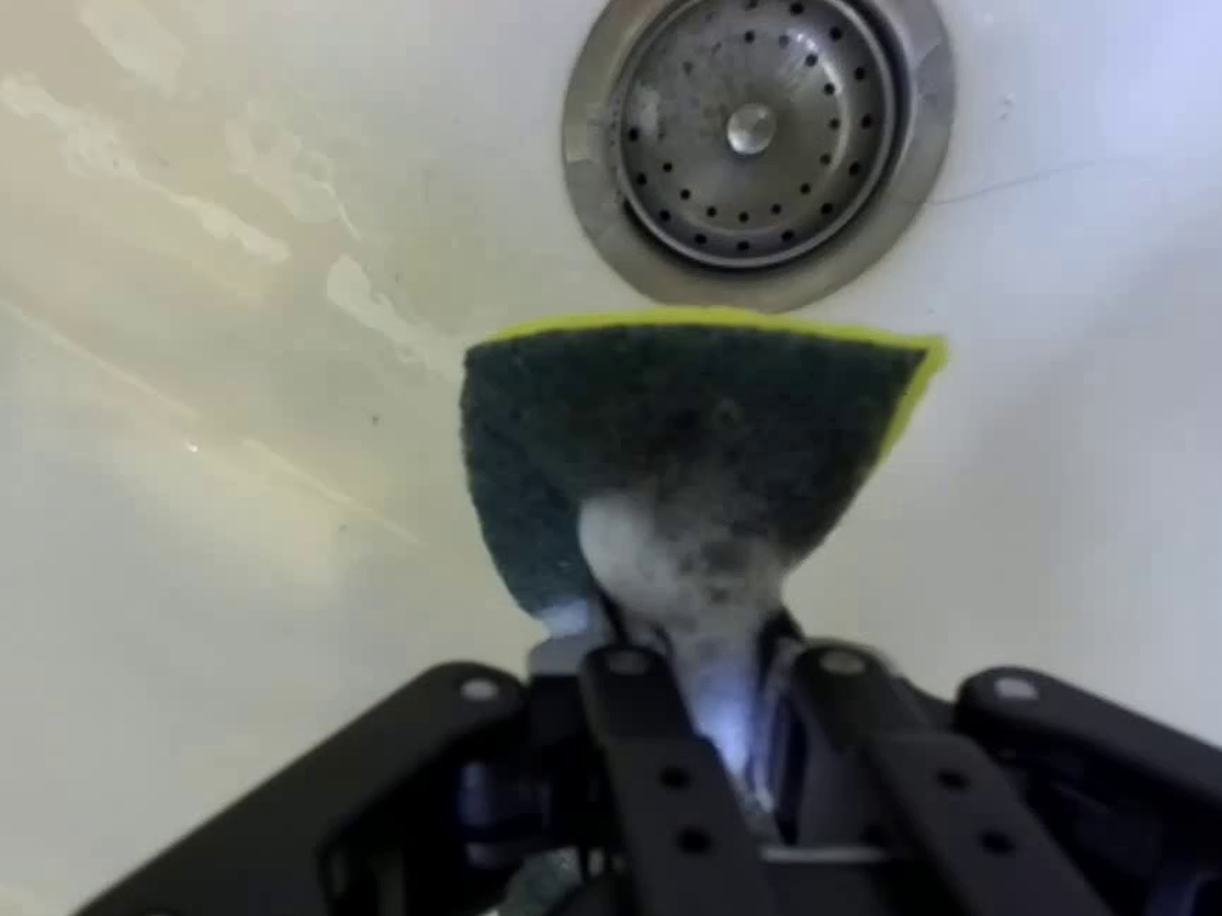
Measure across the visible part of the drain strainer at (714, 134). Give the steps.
Actual size ≈ 8.0 cm
Edges: (618, 134), (892, 134)
Size in pixels = 892 − 618 = 274 px
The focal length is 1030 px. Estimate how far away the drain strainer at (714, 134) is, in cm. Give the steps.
Distance = focal length × actual size / size in pixels = 1030 × 8.0 / 274 = 30.1 cm
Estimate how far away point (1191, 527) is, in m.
0.25
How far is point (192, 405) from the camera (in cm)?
34.9
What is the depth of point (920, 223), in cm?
31.2
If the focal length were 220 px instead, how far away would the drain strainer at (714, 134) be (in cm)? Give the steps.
Distance = focal length × actual size / size in pixels = 220 × 8.0 / 274 = 6.4 cm
